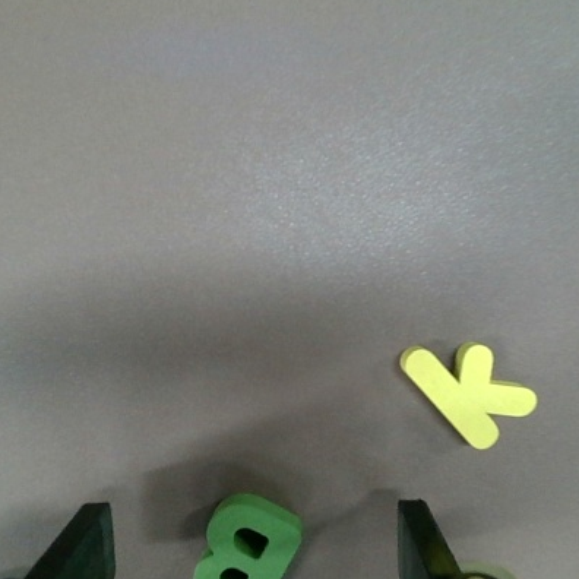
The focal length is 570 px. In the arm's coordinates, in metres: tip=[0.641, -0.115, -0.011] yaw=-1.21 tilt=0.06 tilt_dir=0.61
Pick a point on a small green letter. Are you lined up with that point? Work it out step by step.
Small green letter: pixel (255, 537)
Where the gripper would land: (255, 518)
Gap right in the picture ≈ 0.000 m
Gap up in the picture ≈ -0.002 m
Picture right, in the arm's axes = (cos(yaw), sin(yaw)) = (cos(-1.21), sin(-1.21)) = (0.353, -0.936)
Picture up, in the arm's axes = (-sin(yaw), cos(yaw)) = (0.936, 0.353)
Move = gap right × picture right + gap up × picture up = 0.000 × (0.353, -0.936) + (-0.002) × (0.936, 0.353) = (-0.002, -0.001) m
Target = tip + move = (0.641, -0.115) + (-0.002, -0.001) = (0.639, -0.116) m
Length of the move = √((-0.002)² + (-0.001)²) = 0.002 m
Lined up (within 0.02 m)? 0.002 < 0.02, so yes
